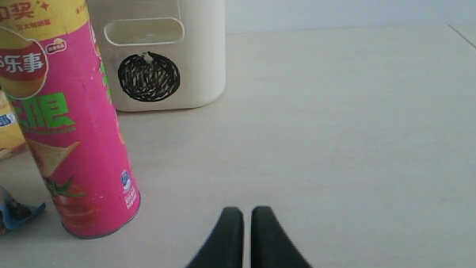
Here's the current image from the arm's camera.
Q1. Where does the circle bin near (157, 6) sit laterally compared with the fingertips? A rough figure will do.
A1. 88 millimeters to the left

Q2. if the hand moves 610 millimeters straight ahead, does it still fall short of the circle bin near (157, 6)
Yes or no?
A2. no

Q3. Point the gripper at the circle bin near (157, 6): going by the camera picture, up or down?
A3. up

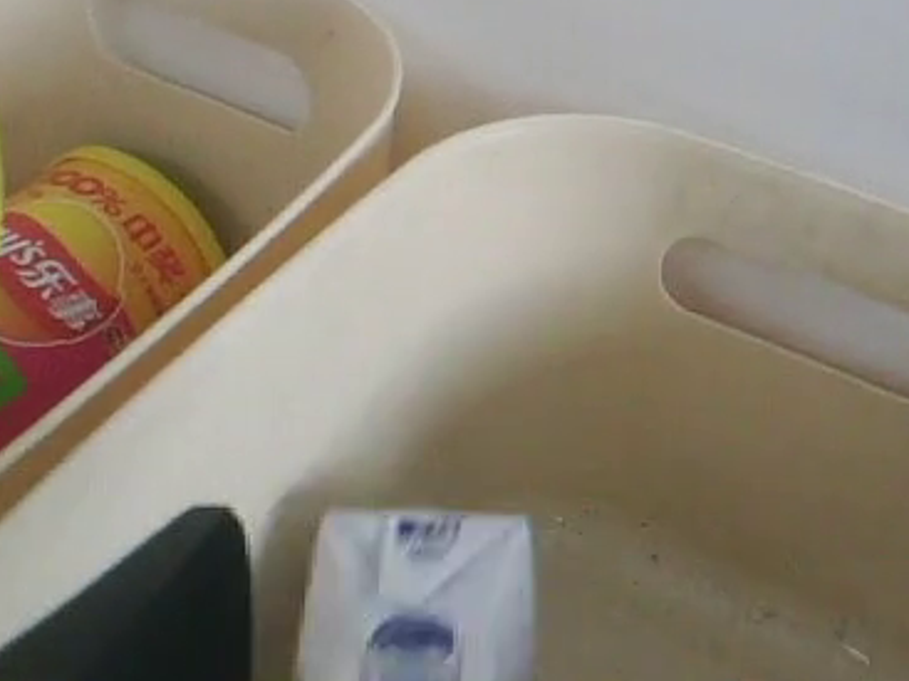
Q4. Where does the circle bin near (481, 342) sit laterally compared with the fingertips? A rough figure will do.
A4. 32 millimeters to the left

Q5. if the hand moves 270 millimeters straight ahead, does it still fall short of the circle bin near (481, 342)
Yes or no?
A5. no

